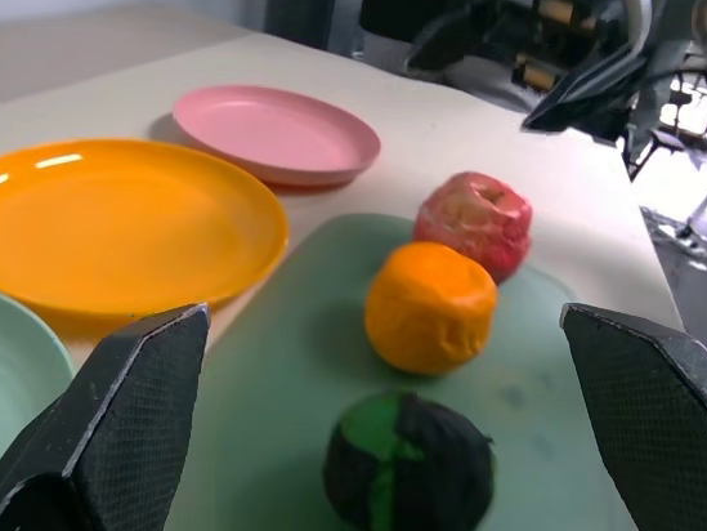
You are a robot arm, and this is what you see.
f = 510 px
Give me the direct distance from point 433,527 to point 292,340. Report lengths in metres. Roughly 0.138 metres
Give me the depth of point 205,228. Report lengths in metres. Roughly 0.348 metres
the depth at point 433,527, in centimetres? Roughly 16.2 centimetres
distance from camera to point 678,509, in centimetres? Roughly 6.8 centimetres
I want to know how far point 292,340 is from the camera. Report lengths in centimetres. Roughly 27.8 centimetres
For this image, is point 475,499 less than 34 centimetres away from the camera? Yes
